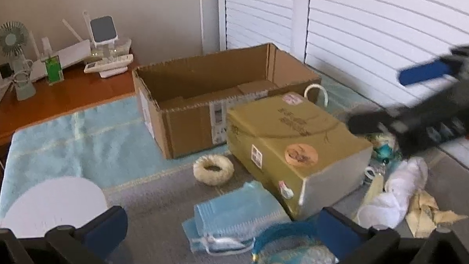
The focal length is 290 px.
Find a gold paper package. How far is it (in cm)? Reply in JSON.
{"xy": [296, 150], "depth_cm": 25.5}
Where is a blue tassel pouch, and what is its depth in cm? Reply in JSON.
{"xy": [288, 252], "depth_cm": 21.3}
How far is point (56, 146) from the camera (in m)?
0.373
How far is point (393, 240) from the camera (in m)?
0.079
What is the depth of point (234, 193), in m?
0.253
